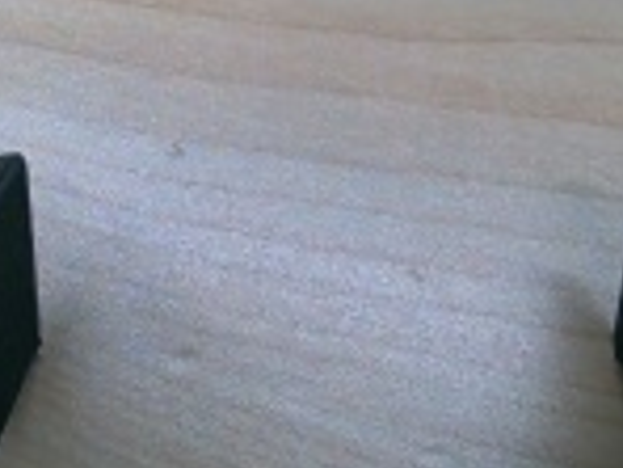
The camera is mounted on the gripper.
What's the distance from my viewpoint to the surface at (x=372, y=288) in metres? Answer: 0.109 m.
Estimate how far from the lens the surface at (x=73, y=191) is. Use metres. Answer: 0.113 m.
When you look at this picture and think about how far things are from the camera, which would you say is nearer, the surface at (x=77, y=461) or the surface at (x=56, y=35)? Answer: The surface at (x=77, y=461).
Let me know the depth of the surface at (x=402, y=297). Use metres. Answer: 0.109 m.
Work out how far the surface at (x=170, y=276) is from the camera's viewpoint. Use metres. Answer: 0.109 m.
distance from the surface at (x=77, y=461) to the surface at (x=170, y=276) in metres? Answer: 0.023 m.
Please verify whether the lens is less than 0.3 m from the surface at (x=498, y=318). Answer: Yes.
